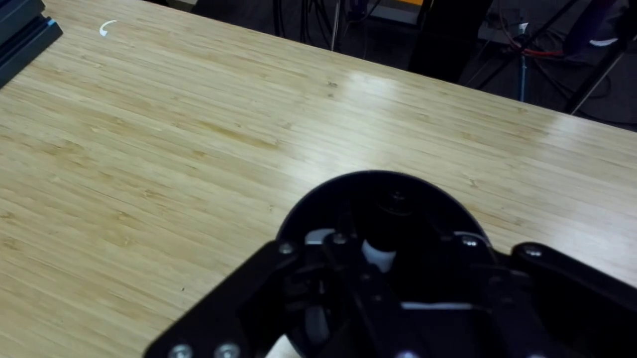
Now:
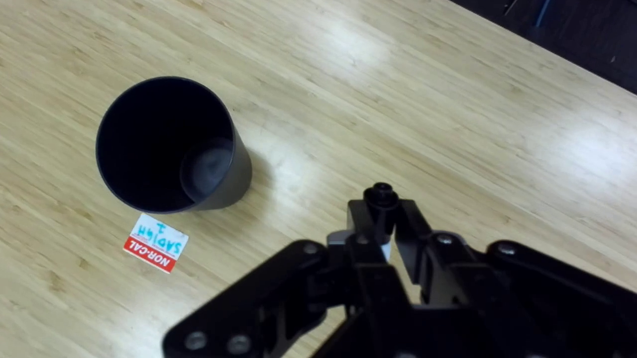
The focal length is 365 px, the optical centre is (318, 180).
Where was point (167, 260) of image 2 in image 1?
out of view
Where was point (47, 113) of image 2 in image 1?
[75, 310]
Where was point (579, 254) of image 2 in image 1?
out of view
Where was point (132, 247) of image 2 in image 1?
out of view
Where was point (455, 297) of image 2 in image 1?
on the gripper
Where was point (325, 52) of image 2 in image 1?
[433, 178]
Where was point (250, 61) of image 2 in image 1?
hidden
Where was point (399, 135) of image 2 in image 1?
hidden
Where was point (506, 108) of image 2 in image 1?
out of view
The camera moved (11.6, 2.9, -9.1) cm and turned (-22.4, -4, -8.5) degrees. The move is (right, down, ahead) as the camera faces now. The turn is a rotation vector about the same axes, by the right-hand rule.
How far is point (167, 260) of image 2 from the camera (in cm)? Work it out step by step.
Same point in image 1: out of view, so can't triangulate
Depth ≈ 34.2 cm
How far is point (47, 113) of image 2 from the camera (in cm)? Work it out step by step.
Same point in image 1: (75, 310)
Lens distortion: small
Without the rotation = (75, 310) rotated by (22.4, 4, 8.5) degrees = (114, 128)
Parallax in x = 114 - 47 = 67 px
Pixels from centre = 114 - 318 = -204 px
Depth = (focal length × move right - pixels from centre × move ahead) / parallax = (365 × 11.6 - (-204) × (-9.1)) / 67 = (4234 - 1856.4) / 67 = 2377.6 / 67 = 35.5 cm
